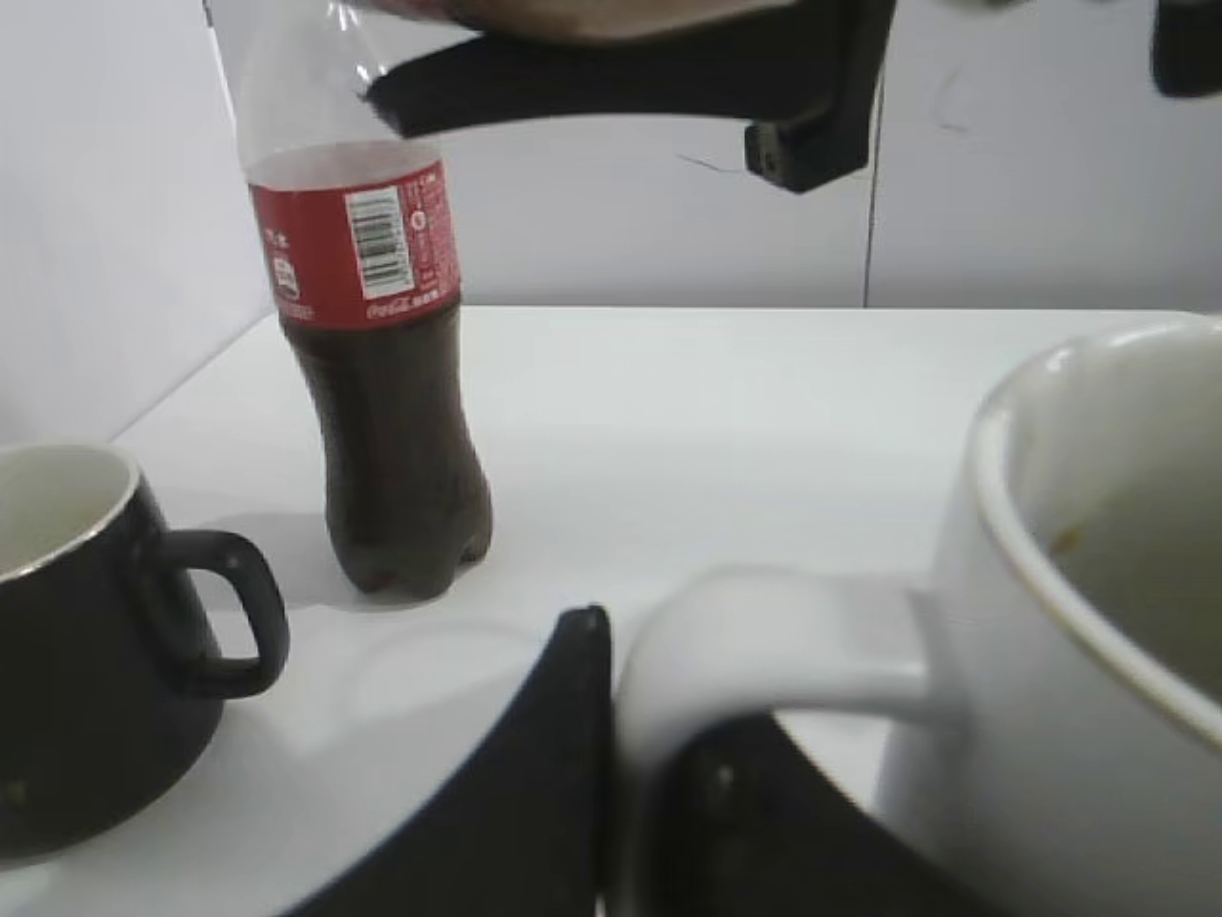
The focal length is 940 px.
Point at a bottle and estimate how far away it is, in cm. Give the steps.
Position in the image: (350, 199)
Endpoints: (282, 315), (456, 274)
Apparent size = sqrt((456 - 282)^2 + (315 - 274)^2) = 179 px
Physical size: about 5.7 cm
Distance from the camera = focal length * physical size / apparent size = 940 * 5.7 / 179 = 29.9 cm
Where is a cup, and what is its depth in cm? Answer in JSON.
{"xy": [117, 679], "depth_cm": 25.7}
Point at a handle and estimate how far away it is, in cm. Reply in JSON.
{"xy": [226, 554], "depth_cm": 26.1}
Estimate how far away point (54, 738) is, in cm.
24.8
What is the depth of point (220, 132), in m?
0.57
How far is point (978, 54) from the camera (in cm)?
53.2
